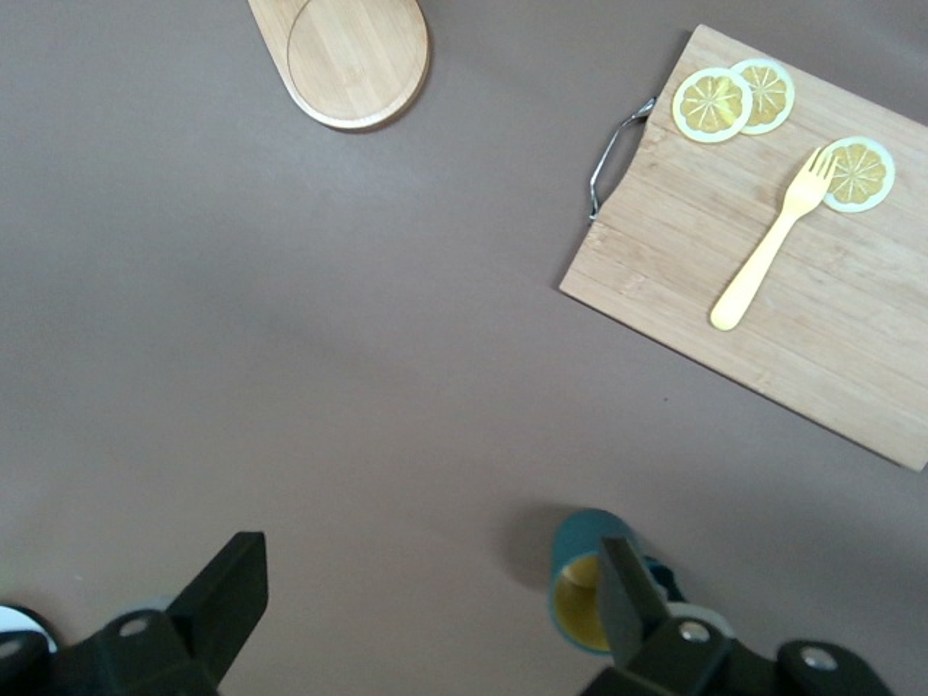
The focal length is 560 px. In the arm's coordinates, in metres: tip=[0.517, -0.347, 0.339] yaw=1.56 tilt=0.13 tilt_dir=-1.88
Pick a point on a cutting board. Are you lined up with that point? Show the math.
Cutting board: at (830, 341)
Going straight down, the gripper lands at: (507, 403)
Offset right in the image ≈ 0.265 m
Offset up in the image ≈ 0.052 m
Image right, in the arm's axes = (cos(yaw), sin(yaw)) = (cos(1.56), sin(1.56)) = (0.011, 1.000)
Image up, in the arm's axes = (-sin(yaw), cos(yaw)) = (-1.000, 0.011)
Move = offset right × image right + offset up × image up = 0.265 × (0.011, 1.000) + 0.052 × (-1.000, 0.011) = (-0.049, 0.266) m
Goal = tip + move = (0.517, -0.347) + (-0.049, 0.266) = (0.468, -0.081) m
Length of the move = √((-0.049)² + 0.266²) = 0.270 m
Lined up (within 0.02 m)? 0.270 ≥ 0.02, so no
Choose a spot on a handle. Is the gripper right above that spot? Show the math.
Handle: at (740, 293)
Going straight down, the gripper lands at: (507, 403)
Offset right in the image ≈ 0.192 m
Offset up in the image ≈ 0.092 m
Image right, in the arm's axes = (cos(yaw), sin(yaw)) = (cos(1.56), sin(1.56)) = (0.011, 1.000)
Image up, in the arm's axes = (-sin(yaw), cos(yaw)) = (-1.000, 0.011)
Move = offset right × image right + offset up × image up = 0.192 × (0.011, 1.000) + 0.092 × (-1.000, 0.011) = (-0.090, 0.193) m
Goal = tip + move = (0.517, -0.347) + (-0.090, 0.193) = (0.427, -0.154) m
Length of the move = √((-0.090)² + 0.193²) = 0.213 m
Lined up (within 0.02 m)? 0.213 ≥ 0.02, so no
